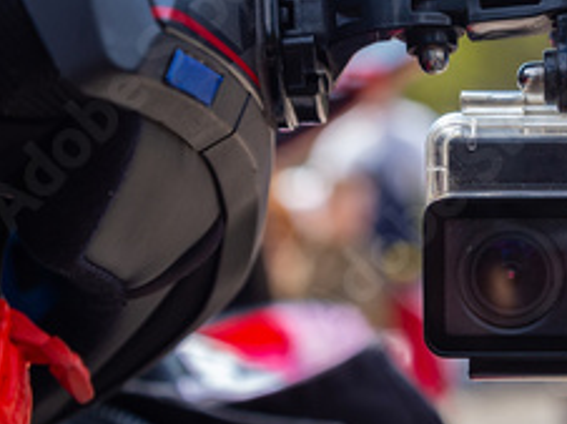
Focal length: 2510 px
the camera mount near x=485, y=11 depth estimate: 54 cm
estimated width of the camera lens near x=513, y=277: 2 cm
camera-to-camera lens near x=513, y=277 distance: 53 cm
